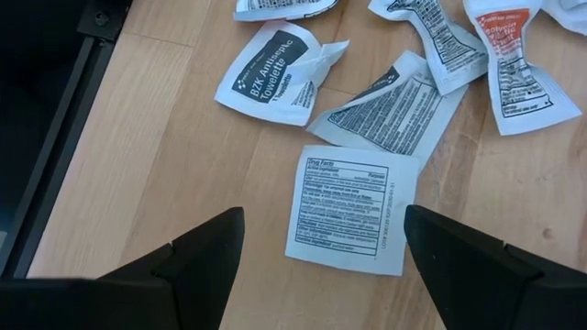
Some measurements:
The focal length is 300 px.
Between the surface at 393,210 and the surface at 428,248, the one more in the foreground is the surface at 428,248.
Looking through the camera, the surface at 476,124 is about 12.6 centimetres away.
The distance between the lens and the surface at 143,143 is 14.5 centimetres.
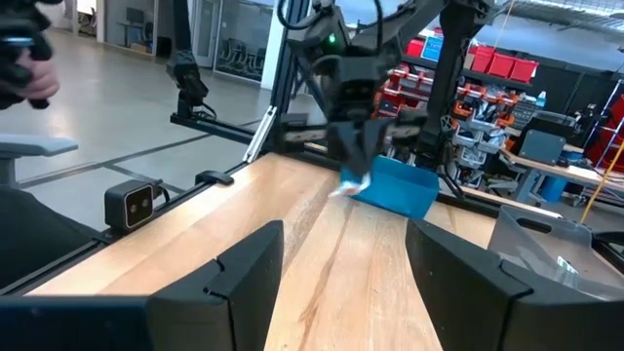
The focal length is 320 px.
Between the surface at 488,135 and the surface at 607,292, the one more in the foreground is the surface at 607,292.
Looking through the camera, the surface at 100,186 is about 196.6 centimetres away.
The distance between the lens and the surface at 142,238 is 36.3 centimetres.
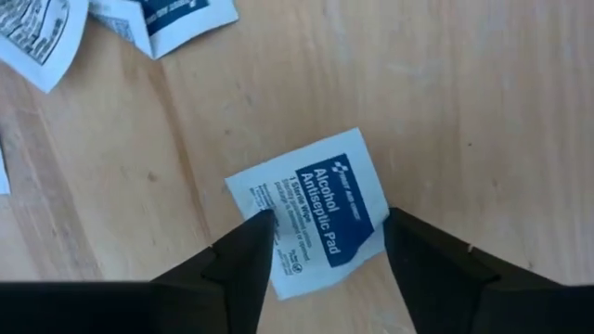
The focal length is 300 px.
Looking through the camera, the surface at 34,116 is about 8.7 centimetres away.
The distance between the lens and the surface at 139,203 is 8.9 centimetres.
